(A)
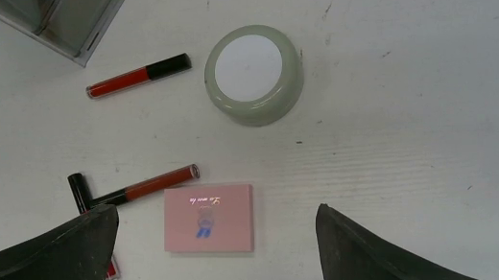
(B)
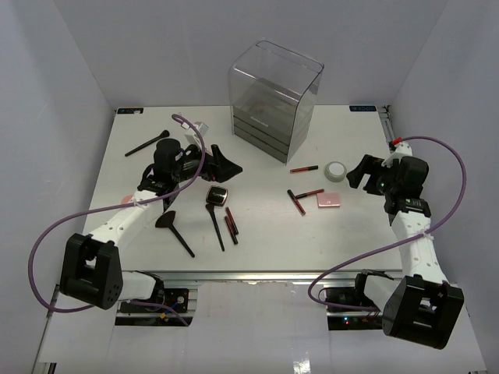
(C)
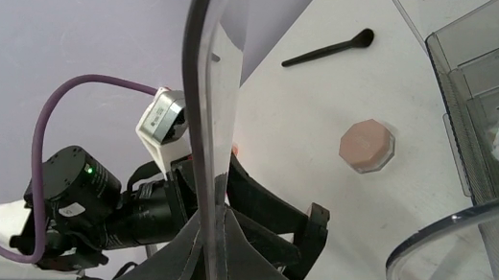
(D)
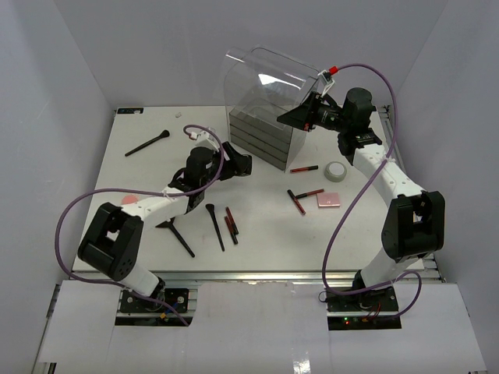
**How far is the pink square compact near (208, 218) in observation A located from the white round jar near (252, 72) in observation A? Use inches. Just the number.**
4.6

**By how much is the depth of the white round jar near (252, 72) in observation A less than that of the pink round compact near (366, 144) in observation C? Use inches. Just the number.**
7.6

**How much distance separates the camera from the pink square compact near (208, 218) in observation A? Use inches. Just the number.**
11.8

